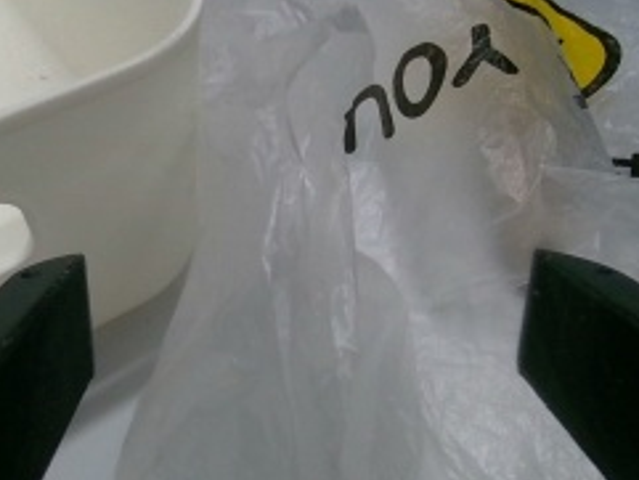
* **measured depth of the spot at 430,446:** 6.7 in
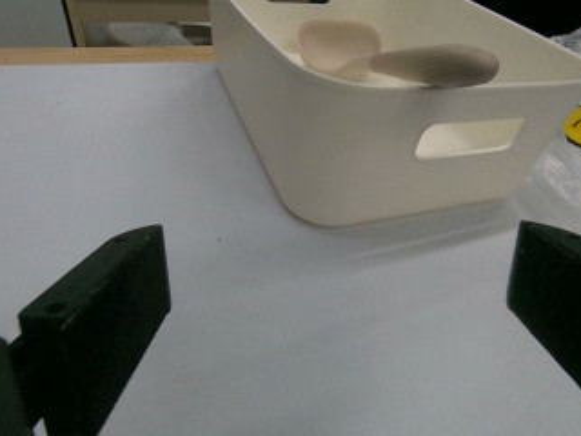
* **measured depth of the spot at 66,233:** 8.4 in
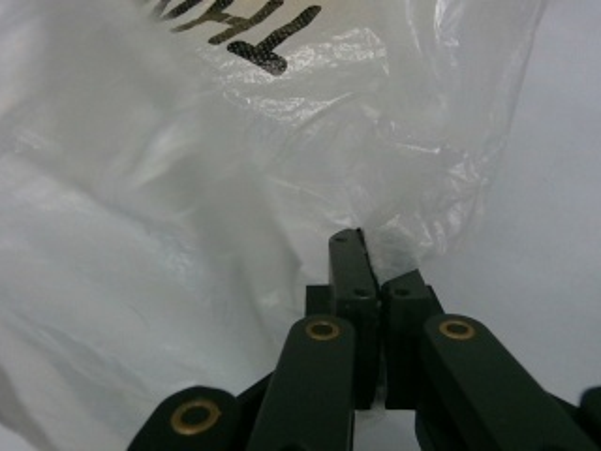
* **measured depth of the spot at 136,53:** 8.1 in
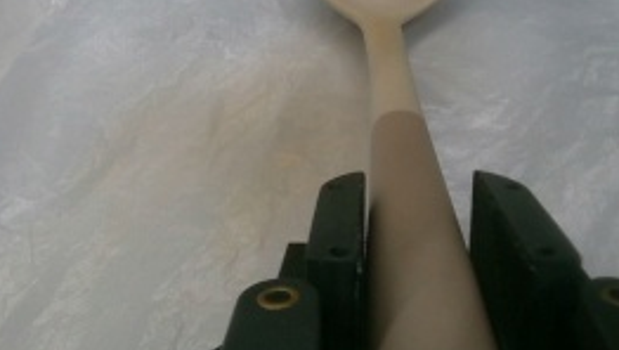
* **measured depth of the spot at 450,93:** 8.3 in
